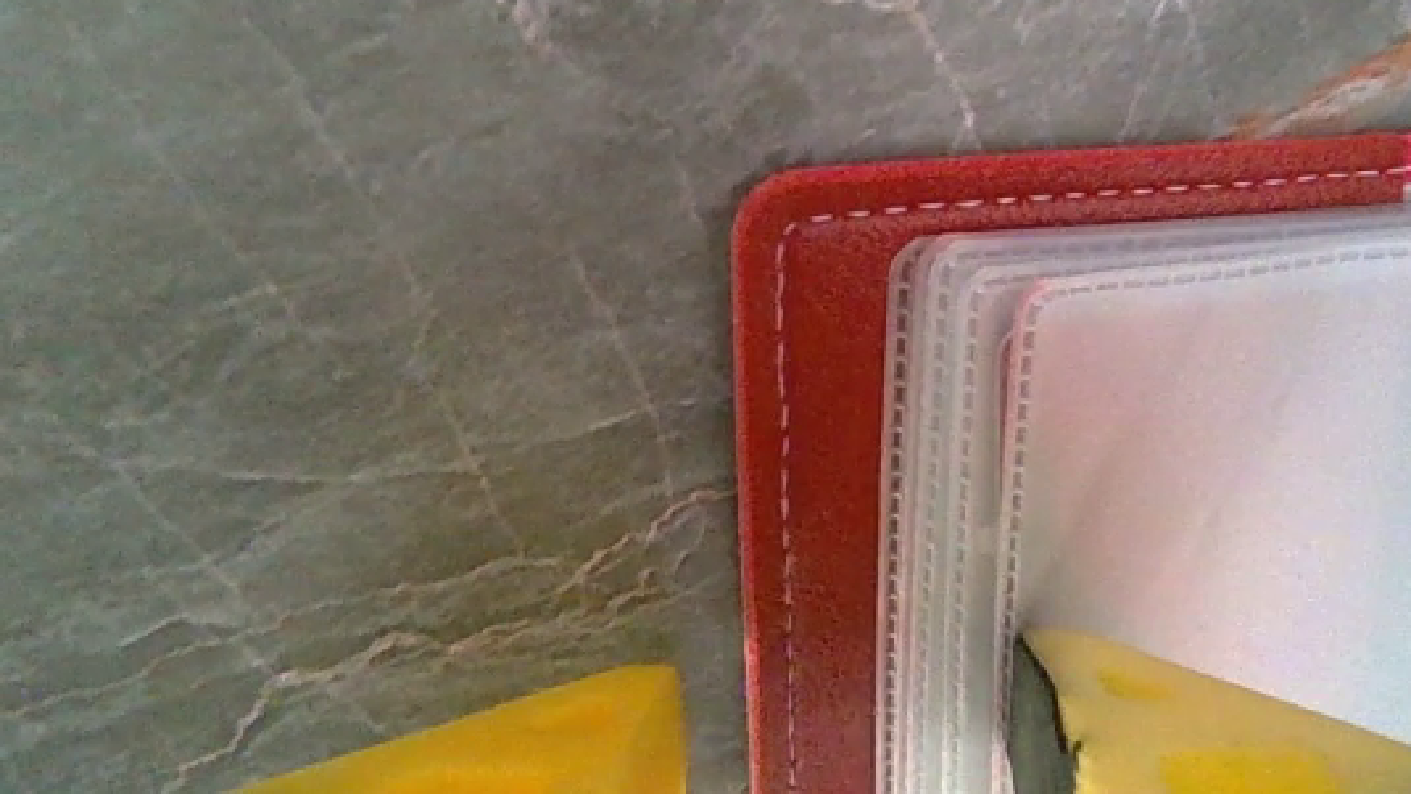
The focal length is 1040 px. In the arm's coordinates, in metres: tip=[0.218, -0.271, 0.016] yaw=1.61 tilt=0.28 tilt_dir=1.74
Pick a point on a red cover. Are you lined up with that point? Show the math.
Red cover: pixel (818, 238)
Spot straight below the gripper: (843, 681)
Offset right in the image ≈ 0.000 m
Offset up in the image ≈ 0.042 m
Image right, in the arm's axes = (cos(yaw), sin(yaw)) = (cos(1.61), sin(1.61)) = (-0.039, 0.999)
Image up, in the arm's axes = (-sin(yaw), cos(yaw)) = (-0.999, -0.039)
Move = offset right * image right + offset up * image up = 0.000 * (-0.039, 0.999) + 0.042 * (-0.999, -0.039) = (-0.042, -0.002) m
Target = tip + move = (0.218, -0.271) + (-0.042, -0.002) = (0.176, -0.273) m
Distance to move = sqrt((-0.042)^2 + (-0.002)^2) = 0.042 m
Lined up (within 0.02 m)? 0.042 >= 0.02, so no
